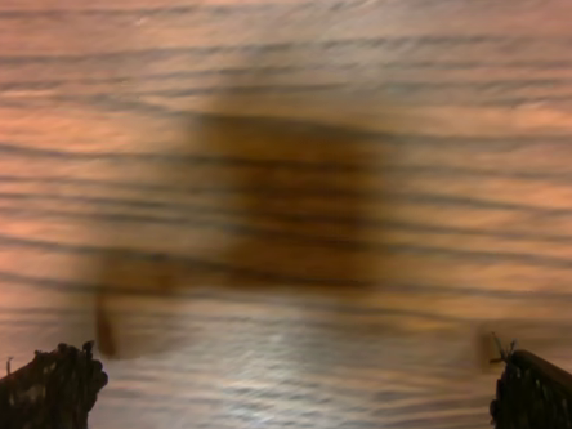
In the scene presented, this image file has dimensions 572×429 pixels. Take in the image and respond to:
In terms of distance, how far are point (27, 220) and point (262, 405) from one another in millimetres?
74

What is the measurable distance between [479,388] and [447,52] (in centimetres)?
8.5

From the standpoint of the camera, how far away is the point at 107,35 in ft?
0.309

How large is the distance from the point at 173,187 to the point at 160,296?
2.8cm

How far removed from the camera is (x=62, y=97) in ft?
0.318

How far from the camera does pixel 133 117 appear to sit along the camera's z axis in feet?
0.319

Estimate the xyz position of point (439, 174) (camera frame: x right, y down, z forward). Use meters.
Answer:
(0.036, -0.009, 0.097)

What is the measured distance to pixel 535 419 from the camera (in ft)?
0.265

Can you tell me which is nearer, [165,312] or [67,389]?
[67,389]

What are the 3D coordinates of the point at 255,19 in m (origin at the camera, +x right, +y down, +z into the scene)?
(-0.007, -0.043, 0.093)

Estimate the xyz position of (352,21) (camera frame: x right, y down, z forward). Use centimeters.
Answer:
(1.5, -4.3, 9.2)

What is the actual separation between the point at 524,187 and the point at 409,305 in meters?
0.040

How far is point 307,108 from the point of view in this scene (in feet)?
0.313

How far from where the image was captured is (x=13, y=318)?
0.107 metres

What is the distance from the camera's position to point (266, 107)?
0.314 ft

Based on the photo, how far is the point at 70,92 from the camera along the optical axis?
0.097 metres

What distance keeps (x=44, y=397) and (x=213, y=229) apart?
47mm

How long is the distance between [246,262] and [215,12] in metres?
0.057

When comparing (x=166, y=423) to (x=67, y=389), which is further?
(x=166, y=423)

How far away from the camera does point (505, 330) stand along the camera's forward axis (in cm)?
10.4
